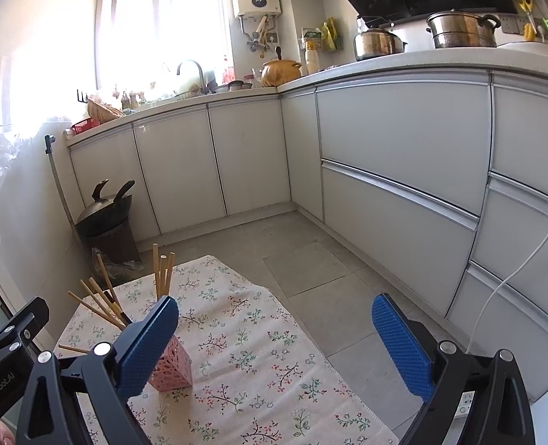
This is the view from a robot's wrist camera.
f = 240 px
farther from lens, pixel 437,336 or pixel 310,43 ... Pixel 310,43
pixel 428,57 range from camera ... 36.0 cm
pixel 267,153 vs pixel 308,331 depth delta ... 61.4 cm
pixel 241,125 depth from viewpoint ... 121.2 cm
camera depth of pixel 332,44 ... 125.6 cm
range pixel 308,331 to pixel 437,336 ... 43.2 cm
